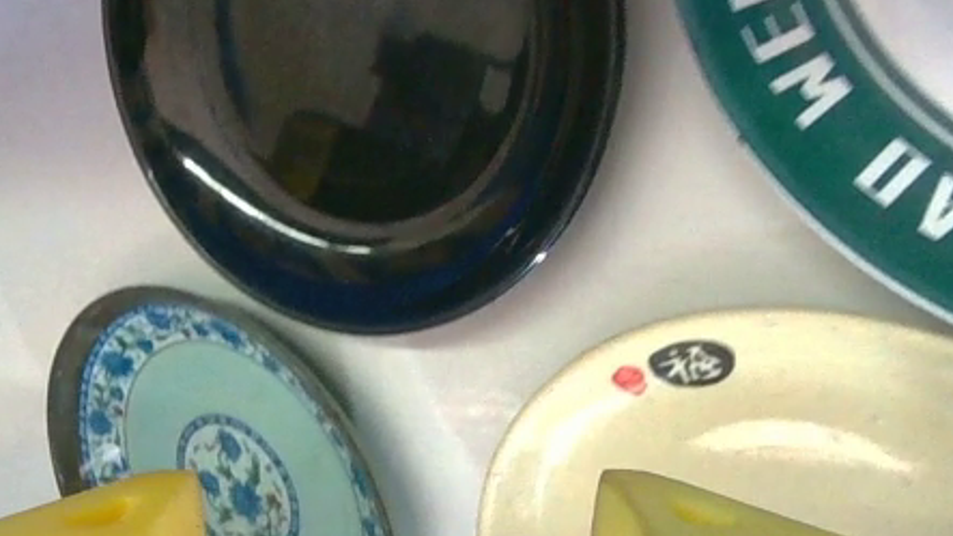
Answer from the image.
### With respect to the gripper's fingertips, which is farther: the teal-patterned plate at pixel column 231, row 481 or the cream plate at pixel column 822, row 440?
the teal-patterned plate

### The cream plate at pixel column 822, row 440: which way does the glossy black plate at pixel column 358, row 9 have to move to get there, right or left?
right

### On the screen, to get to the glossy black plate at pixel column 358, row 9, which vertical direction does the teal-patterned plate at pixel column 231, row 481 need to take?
up

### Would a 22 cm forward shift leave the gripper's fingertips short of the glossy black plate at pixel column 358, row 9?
no

